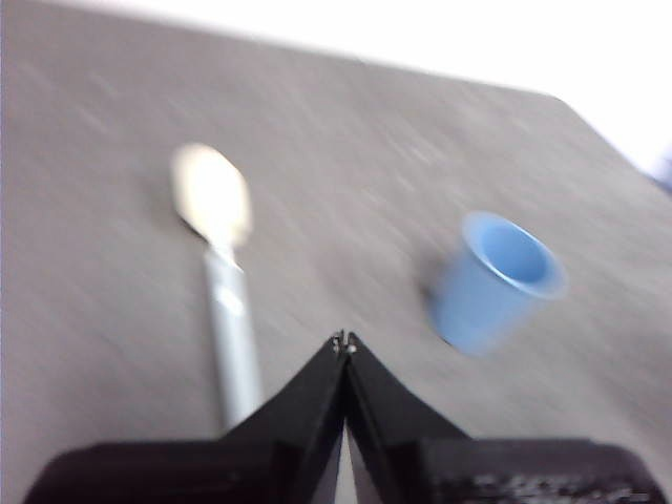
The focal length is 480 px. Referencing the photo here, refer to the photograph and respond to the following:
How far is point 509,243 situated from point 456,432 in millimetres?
373

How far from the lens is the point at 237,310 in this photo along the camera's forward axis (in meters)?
0.379

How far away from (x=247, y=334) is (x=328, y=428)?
0.302 metres

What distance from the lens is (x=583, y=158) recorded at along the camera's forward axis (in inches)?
35.84

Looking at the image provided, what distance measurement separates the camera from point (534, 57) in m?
1.005

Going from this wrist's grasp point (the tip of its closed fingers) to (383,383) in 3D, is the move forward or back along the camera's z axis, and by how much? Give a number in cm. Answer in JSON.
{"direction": "back", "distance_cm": 3.3}

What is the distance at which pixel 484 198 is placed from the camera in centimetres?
68.1

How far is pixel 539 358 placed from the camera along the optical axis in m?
0.490

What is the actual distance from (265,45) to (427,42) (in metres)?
0.310

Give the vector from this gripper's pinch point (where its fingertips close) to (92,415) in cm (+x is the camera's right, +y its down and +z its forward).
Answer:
(-16.2, 7.8, 17.6)

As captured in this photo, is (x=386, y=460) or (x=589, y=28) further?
(x=589, y=28)

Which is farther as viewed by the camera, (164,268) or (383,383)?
(164,268)

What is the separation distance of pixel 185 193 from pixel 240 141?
0.543 ft

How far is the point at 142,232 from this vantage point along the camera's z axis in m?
0.428

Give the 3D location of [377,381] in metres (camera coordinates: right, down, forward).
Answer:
(0.007, 0.027, 0.101)

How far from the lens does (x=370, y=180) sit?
61.4cm

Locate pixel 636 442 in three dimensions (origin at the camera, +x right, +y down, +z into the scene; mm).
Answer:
(278, 180, 453)

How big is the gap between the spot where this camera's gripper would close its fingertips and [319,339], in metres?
0.285

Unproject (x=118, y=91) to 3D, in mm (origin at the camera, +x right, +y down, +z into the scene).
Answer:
(-264, -188, 561)

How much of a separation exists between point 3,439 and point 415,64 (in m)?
0.858

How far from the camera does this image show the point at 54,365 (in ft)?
1.057

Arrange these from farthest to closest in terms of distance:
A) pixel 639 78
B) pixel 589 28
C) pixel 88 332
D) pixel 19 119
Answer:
1. pixel 639 78
2. pixel 589 28
3. pixel 19 119
4. pixel 88 332

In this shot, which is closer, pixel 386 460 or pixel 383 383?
pixel 386 460

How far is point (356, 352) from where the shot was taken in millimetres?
118

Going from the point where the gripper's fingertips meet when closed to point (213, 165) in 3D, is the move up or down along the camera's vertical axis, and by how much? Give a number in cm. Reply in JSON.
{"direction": "up", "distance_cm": 10.7}

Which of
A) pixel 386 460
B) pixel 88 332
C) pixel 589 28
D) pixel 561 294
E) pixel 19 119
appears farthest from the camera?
pixel 589 28
